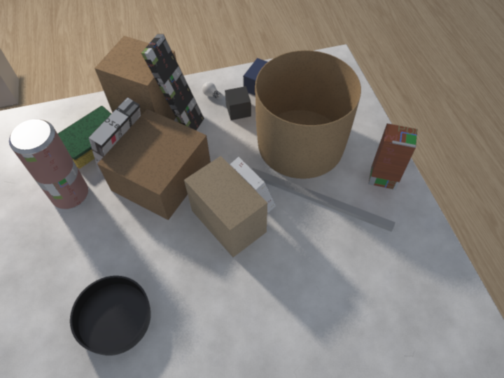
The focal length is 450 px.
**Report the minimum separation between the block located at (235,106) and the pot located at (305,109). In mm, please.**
26

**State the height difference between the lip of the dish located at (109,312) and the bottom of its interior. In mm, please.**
18

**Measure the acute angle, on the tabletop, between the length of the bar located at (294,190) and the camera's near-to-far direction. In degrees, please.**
63

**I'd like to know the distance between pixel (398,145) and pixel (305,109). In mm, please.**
197

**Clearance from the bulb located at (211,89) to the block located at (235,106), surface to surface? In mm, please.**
11

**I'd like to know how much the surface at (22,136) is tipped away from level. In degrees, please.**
0

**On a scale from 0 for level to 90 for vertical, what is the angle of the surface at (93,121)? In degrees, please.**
0

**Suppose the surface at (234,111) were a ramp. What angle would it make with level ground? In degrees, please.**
90

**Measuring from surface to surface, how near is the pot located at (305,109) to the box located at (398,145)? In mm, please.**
41

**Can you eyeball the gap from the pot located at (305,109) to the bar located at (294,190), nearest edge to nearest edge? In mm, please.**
12

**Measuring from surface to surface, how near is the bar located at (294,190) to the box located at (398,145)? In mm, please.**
49

